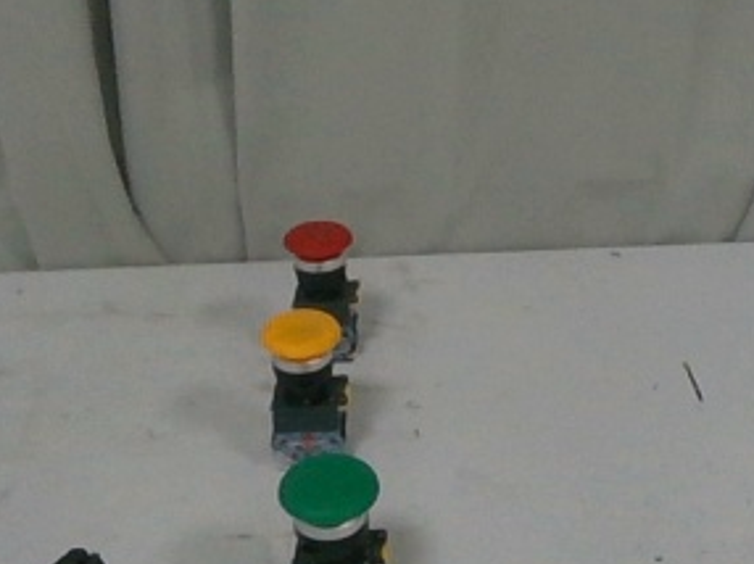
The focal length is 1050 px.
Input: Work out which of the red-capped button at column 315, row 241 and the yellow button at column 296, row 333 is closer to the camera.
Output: The yellow button is the nearer one.
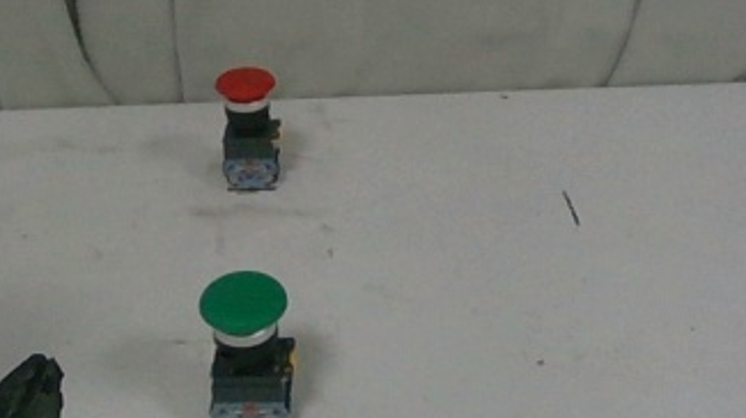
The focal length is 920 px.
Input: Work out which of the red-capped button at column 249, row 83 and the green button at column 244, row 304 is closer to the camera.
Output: The green button is the nearer one.
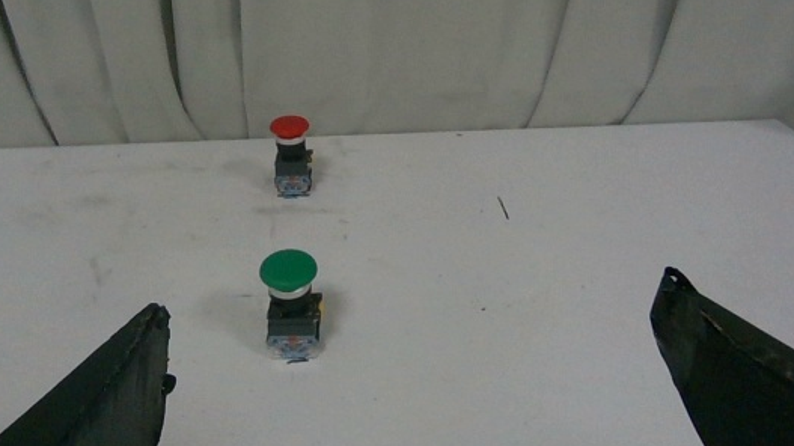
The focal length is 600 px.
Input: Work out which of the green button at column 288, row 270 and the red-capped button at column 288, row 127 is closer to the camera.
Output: The green button is the nearer one.
